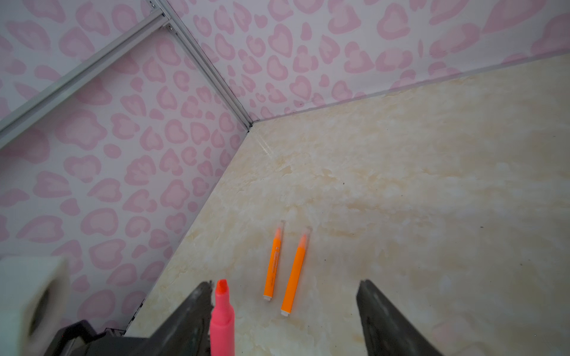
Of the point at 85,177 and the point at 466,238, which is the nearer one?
the point at 466,238

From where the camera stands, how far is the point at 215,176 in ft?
2.456

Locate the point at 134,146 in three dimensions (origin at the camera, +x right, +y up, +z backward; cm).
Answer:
(-41.5, 8.5, -55.4)

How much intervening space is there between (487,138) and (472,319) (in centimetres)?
24.9

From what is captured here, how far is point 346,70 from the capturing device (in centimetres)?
51.9

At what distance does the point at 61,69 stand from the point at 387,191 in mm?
725

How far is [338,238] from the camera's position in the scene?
33.7 centimetres

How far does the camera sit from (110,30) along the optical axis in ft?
1.653

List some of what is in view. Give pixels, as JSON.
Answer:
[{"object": "clear cap", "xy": [281, 227]}]

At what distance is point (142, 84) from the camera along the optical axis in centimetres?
56.3

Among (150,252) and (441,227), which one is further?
(150,252)

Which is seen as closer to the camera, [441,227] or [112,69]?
[441,227]

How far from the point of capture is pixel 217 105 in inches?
29.21

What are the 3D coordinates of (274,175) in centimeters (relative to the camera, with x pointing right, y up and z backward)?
(-2.3, 0.7, -52.3)

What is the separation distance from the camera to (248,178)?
57.6 centimetres

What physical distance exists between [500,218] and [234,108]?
0.764 metres

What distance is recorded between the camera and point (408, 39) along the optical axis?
1.376 feet

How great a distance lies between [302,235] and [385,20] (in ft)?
1.457
